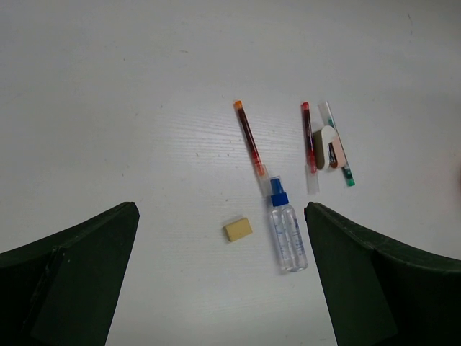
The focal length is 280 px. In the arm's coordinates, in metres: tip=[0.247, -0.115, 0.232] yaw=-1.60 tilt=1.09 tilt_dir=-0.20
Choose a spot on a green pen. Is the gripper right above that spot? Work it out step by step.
Green pen: at (324, 107)
Spot straight below the gripper: (175, 219)
Gap right in the picture ≈ 0.232 m
Gap up in the picture ≈ 0.177 m
Picture right, in the arm's axes = (cos(yaw), sin(yaw)) = (cos(-1.60), sin(-1.60)) = (-0.029, -1.000)
Picture up, in the arm's axes = (-sin(yaw), cos(yaw)) = (1.000, -0.029)
Move = gap right * picture right + gap up * picture up = 0.232 * (-0.029, -1.000) + 0.177 * (1.000, -0.029) = (0.170, -0.237) m
Goal = tip + move = (0.247, -0.115) + (0.170, -0.237) = (0.417, -0.352) m
Distance to move = sqrt(0.170^2 + (-0.237)^2) = 0.292 m
Lined up (within 0.02 m)? 0.292 >= 0.02, so no
